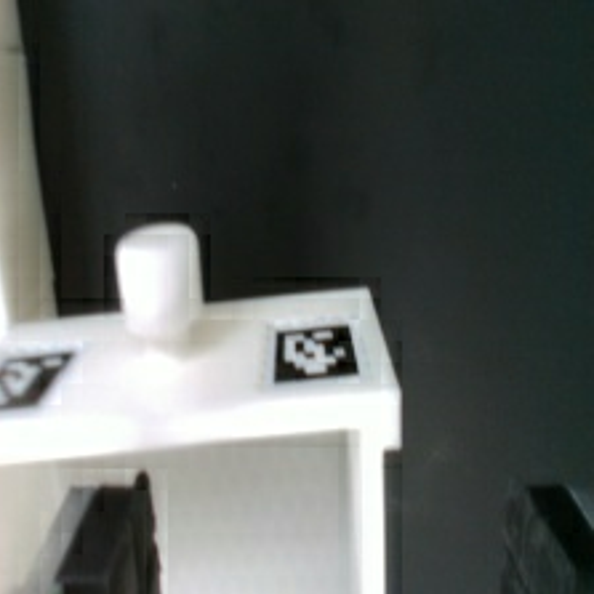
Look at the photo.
- deeper of the surface at [227, 350] and the surface at [467, 520]: surface at [467, 520]
- the surface at [467, 520] distance from the surface at [22, 171] (cm): 20.9
- measured depth of the surface at [336, 145] (cm): 16.7
- the surface at [22, 171] depth (cm): 16.2
- straight-line distance the surface at [336, 145] to the surface at [198, 536] (cm): 9.7
- the surface at [571, 158] depth (from camera) (cm): 16.7
- range to the surface at [198, 536] (cm): 14.4
